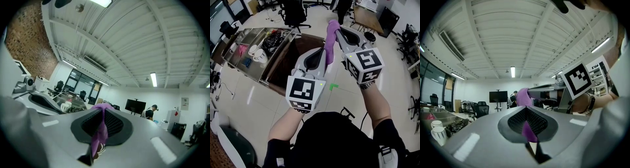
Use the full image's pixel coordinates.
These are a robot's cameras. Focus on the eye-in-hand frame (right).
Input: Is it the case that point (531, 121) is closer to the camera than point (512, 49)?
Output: Yes
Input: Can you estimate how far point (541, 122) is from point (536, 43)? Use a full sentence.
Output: The real-world distance between point (536, 43) and point (541, 122) is approximately 2.39 metres.
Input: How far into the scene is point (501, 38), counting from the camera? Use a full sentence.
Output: The camera depth at point (501, 38) is 1.36 metres.
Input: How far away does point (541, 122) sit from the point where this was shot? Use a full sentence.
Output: The distance from the camera to point (541, 122) is 0.06 metres.
